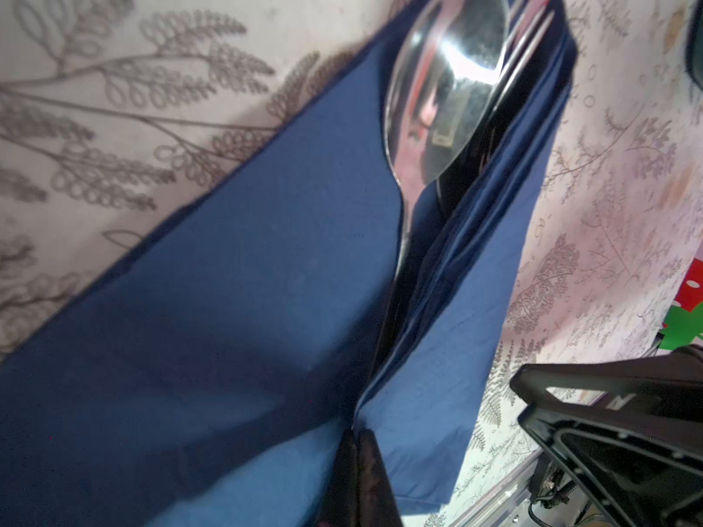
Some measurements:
What's the z-distance of the point at (110,382) from the camera? (in inches) Answer in JSON.
=> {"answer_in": 2.5}
How far are the point at (518,19) and the point at (612,486) from each other? (in inches) Answer in JSON.
=> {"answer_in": 6.8}
How much is the distance from the point at (133,248) to the point at (181,445)? (in inches) Answer in JSON.
=> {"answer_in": 1.9}
What distance is the point at (612,486) from the camera at? (in inches) Answer in JSON.
=> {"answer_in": 4.8}
How far is the point at (232,469) from me, looking through this camera? (in inches) Answer in JSON.
=> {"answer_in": 3.4}
Can you tell how far the point at (181,445) is from the camera? (in inches) Answer in JSON.
=> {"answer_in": 3.0}
